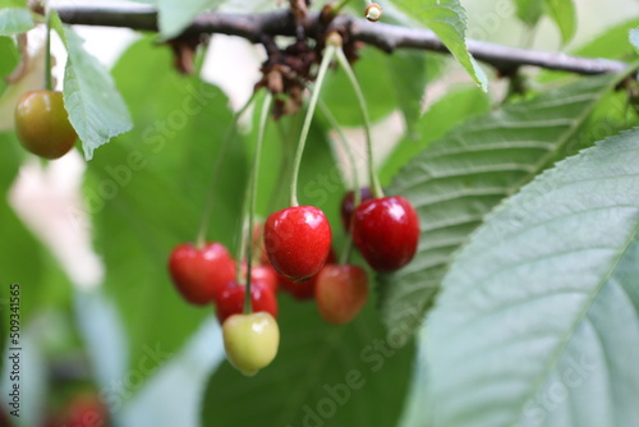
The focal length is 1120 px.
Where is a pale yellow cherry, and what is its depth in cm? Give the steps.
Position in the image: (251, 341)
Opposite edges: (246, 375), (254, 313)
Apparent span = sqrt((254 - 246)^2 + (375 - 313)^2) = 63 px
True span ≈ 1.7 cm
Depth = focal length * true span / apparent span = 1120 * 1.7 / 63 = 30.2 cm
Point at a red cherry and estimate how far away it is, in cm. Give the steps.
Position in the image: (386, 232)
Opposite edges: (384, 198), (390, 270)
Apparent span = sqrt((390 - 384)^2 + (270 - 198)^2) = 72 px
True span ≈ 2.1 cm
Depth = focal length * true span / apparent span = 1120 * 2.1 / 72 = 32.7 cm
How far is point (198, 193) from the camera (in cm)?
41.9
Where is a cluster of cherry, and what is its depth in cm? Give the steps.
Position in the image: (294, 269)
Opposite edges: (192, 302), (417, 220)
Apparent span = sqrt((417 - 192)^2 + (302 - 220)^2) = 239 px
True span ≈ 6.9 cm
Depth = focal length * true span / apparent span = 1120 * 6.9 / 239 = 32.3 cm
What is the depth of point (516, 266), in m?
0.273
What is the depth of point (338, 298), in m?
0.337
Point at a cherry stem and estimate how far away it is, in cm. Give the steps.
Position in the image: (253, 197)
Opposite edges: (246, 312), (269, 92)
Apparent span = sqrt((269 - 246)^2 + (312 - 92)^2) = 221 px
True span ≈ 6.3 cm
Depth = focal length * true span / apparent span = 1120 * 6.3 / 221 = 31.9 cm
